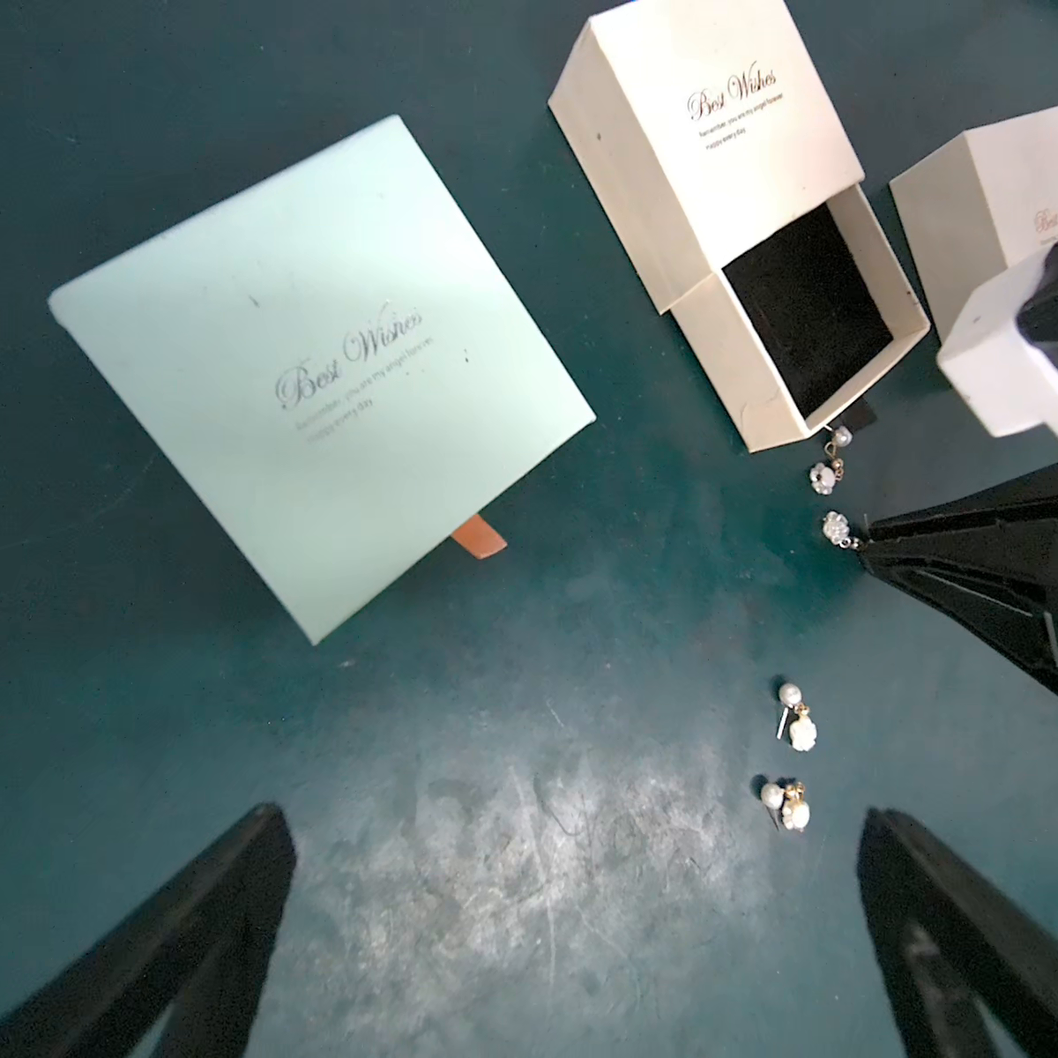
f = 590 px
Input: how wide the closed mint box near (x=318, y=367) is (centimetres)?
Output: 8.9 cm
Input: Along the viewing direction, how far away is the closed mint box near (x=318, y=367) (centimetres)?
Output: 13.8 cm
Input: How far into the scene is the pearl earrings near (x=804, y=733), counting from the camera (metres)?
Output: 0.222 m
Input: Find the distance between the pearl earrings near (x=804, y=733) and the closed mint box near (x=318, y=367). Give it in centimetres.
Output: 20.0 cm
